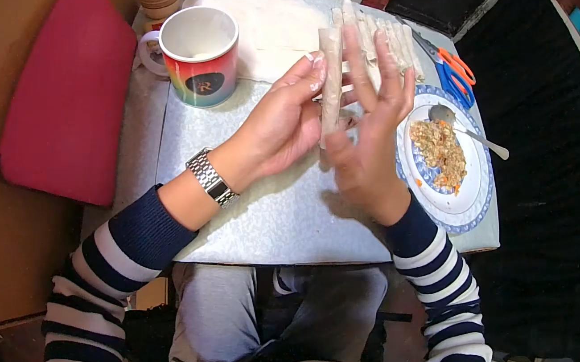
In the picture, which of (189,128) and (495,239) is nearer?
(189,128)

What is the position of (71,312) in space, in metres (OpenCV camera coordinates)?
(-0.179, 0.115, 0.156)

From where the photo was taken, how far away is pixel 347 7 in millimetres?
374

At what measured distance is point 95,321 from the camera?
0.533ft

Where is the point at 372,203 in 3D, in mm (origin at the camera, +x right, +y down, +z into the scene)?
(76, 20, 241)

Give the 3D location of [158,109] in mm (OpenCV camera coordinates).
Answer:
(-154, -87, 292)

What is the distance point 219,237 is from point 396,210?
0.601ft

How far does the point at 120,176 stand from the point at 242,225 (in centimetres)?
14.8

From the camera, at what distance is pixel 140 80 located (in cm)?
29.4

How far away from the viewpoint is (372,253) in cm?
31.2

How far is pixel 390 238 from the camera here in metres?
0.307

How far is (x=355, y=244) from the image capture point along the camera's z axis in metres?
0.310

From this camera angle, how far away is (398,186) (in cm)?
25.0

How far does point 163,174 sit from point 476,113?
528mm

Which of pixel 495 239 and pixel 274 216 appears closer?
pixel 274 216

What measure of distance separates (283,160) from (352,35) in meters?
0.124

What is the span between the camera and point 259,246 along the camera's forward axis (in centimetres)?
28.5

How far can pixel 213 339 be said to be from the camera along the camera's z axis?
340mm

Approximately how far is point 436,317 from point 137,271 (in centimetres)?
35.6

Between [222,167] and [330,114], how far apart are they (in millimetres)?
110
